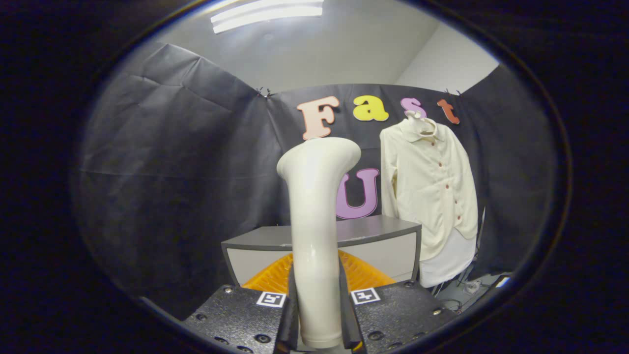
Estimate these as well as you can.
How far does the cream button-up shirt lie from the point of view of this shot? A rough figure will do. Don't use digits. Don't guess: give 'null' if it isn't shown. four hundred sixty-nine millimetres
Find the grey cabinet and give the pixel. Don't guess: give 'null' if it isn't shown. <383, 236>
